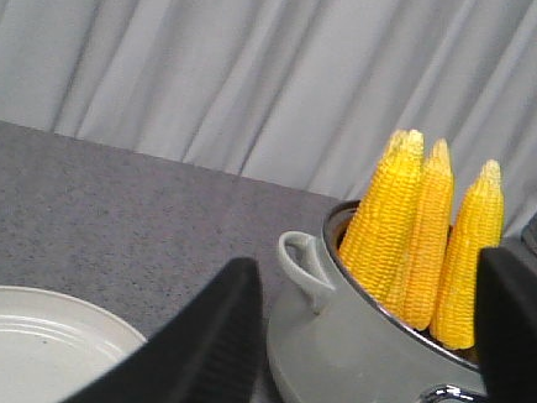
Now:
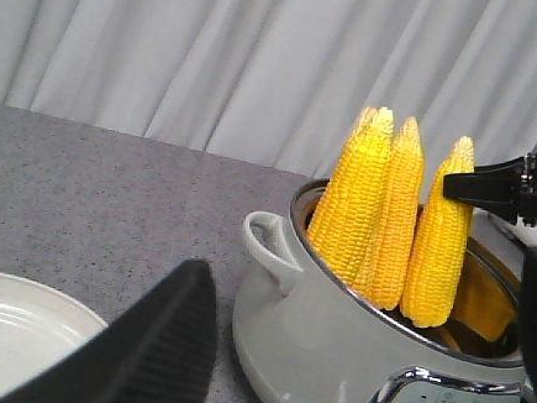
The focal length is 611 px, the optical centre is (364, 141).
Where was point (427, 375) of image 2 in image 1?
[458, 392]
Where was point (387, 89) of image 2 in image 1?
[416, 115]
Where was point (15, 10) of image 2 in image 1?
[63, 42]
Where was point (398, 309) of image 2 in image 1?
[428, 331]
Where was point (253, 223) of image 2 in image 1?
[287, 242]
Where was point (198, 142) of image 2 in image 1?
[233, 167]
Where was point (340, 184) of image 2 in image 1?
[371, 205]
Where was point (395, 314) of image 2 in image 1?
[426, 334]
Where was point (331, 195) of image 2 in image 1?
[362, 215]
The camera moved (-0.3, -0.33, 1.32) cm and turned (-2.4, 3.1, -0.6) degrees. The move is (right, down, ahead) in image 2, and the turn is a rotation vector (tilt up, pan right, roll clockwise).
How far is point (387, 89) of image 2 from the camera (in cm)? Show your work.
Match in image 1: (416, 115)
Lens distortion: small
Without the rotation = (416, 115) rotated by (2.4, -3.1, 0.6) degrees = (383, 90)
Disparity in x = 383 − 387 = -4 px, too small to triangulate
Estimated depth ≈ 91.3 cm
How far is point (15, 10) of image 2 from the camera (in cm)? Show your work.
Match in image 1: (63, 42)
Lens distortion: small
Without the rotation = (63, 42) rotated by (2.4, -3.1, 0.6) degrees = (19, 9)
Disparity in x = 19 − 15 = 4 px, too small to triangulate
Estimated depth ≈ 66.1 cm
